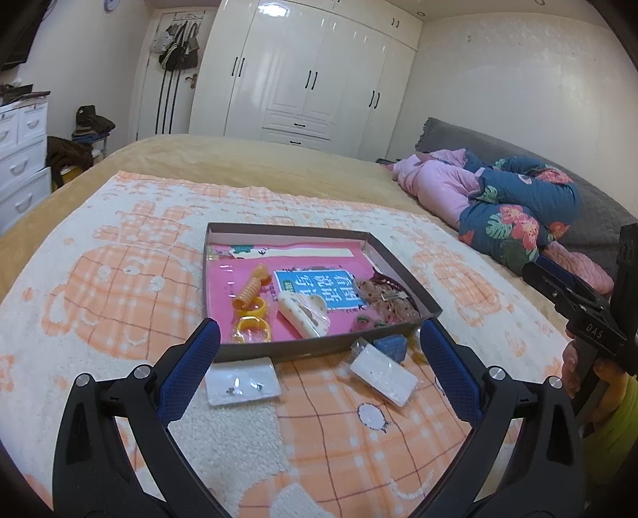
What is the distance between the camera and pixel column 245, row 87 in centimetres? Leave out the unit.

201.5

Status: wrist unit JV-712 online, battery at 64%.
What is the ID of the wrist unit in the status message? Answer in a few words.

JV-712

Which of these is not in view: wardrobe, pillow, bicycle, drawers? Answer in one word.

Bicycle

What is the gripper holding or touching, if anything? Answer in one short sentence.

The gripper isn't holding anything.

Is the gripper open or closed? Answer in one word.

Open

